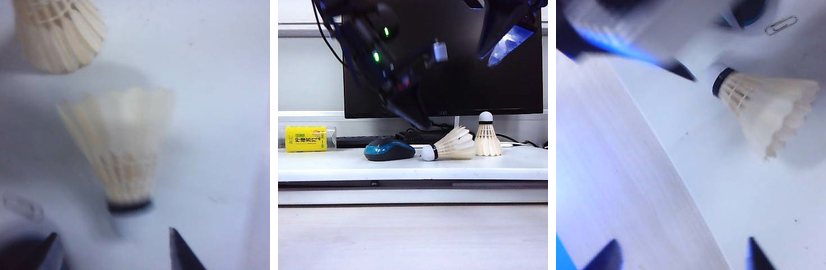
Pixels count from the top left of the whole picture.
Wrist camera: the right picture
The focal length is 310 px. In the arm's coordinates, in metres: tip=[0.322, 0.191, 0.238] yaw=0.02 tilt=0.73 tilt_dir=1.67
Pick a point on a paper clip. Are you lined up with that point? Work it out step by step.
Paper clip: at (781, 25)
Going straight down, the gripper lands at: (719, 201)
Gap right in the picture: about 0.052 m
Gap up in the picture: about 0.150 m
Picture right, in the arm's axes = (cos(yaw), sin(yaw)) = (cos(0.02), sin(0.02)) = (1.000, 0.020)
Picture up, in the arm's axes = (-sin(yaw), cos(yaw)) = (-0.020, 1.000)
Move = gap right * picture right + gap up * picture up = 0.052 * (1.000, 0.020) + 0.150 * (-0.020, 1.000) = (0.049, 0.151) m
Goal = tip + move = (0.322, 0.191) + (0.049, 0.151) = (0.371, 0.342) m
Distance to move = sqrt(0.049^2 + 0.151^2) = 0.159 m
Lined up (within 0.02 m)? 0.159 >= 0.02, so no
